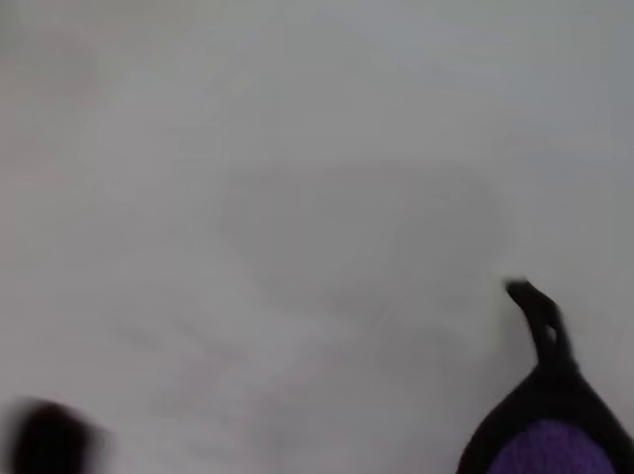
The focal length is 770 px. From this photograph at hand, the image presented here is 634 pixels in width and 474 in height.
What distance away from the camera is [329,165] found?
31.7 centimetres

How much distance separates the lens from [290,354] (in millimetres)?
278

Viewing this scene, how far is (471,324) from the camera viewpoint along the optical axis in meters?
0.276

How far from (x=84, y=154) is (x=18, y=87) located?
55 mm

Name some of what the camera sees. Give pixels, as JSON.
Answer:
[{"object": "blot", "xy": [50, 456]}]

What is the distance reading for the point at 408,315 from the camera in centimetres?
27.9

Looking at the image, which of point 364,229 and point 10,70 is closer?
point 364,229

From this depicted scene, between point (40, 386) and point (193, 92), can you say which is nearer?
point (40, 386)

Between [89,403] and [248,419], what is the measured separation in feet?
0.193

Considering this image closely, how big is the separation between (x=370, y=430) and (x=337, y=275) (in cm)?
5.8

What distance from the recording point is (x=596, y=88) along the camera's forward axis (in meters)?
0.319

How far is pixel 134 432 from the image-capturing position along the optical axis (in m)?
0.278

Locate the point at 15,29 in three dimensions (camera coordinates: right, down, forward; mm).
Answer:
(-144, -99, 383)

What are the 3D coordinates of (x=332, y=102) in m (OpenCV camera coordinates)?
(0.007, -0.058, 0.335)

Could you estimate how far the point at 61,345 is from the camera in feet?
0.967

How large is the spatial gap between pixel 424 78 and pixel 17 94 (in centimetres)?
18.4

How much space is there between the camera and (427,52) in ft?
1.123

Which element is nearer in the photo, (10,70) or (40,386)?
(40,386)
